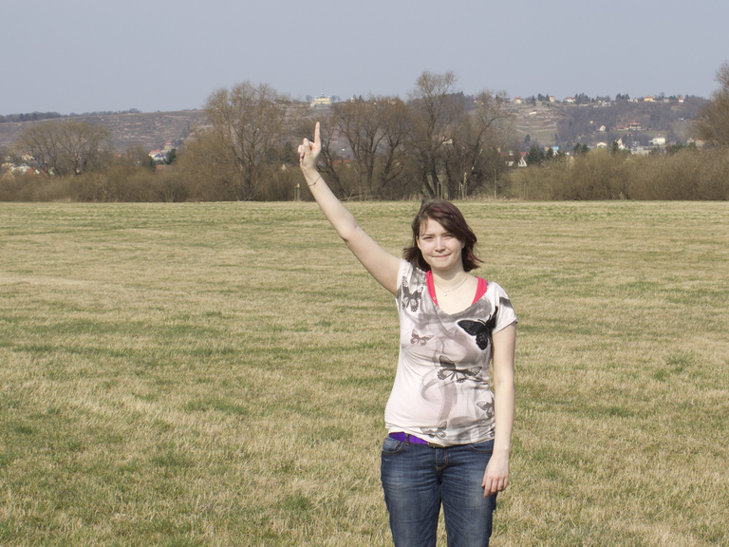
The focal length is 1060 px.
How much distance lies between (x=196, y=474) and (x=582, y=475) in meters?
2.97

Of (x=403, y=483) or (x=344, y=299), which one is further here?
(x=344, y=299)

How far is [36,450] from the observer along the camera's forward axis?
8987 mm

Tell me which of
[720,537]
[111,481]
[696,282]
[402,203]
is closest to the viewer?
[720,537]

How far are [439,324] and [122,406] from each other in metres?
7.10

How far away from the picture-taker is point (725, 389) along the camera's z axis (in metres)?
11.4

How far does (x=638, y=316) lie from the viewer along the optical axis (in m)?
18.1

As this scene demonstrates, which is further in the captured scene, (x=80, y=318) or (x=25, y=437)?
(x=80, y=318)

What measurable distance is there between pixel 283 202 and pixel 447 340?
7457cm

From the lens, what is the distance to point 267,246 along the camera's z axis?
121ft

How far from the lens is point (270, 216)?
179 feet

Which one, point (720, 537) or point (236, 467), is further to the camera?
point (236, 467)

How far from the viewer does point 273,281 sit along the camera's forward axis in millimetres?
25237

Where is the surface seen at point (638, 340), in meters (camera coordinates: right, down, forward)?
(4.02, 0.99, 15.26)

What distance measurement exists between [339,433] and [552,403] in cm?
252

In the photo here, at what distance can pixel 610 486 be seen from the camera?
7.79 m

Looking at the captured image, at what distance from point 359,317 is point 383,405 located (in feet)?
23.0

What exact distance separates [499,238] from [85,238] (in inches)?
620

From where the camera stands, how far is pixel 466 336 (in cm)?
419

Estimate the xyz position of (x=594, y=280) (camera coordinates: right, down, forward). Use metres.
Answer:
(5.36, 0.17, 24.22)

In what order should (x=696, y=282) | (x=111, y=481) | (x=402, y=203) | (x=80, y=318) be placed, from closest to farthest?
(x=111, y=481)
(x=80, y=318)
(x=696, y=282)
(x=402, y=203)

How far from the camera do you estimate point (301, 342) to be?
50.2ft

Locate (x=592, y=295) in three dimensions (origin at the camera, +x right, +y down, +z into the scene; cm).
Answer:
(469, 46, 2137)
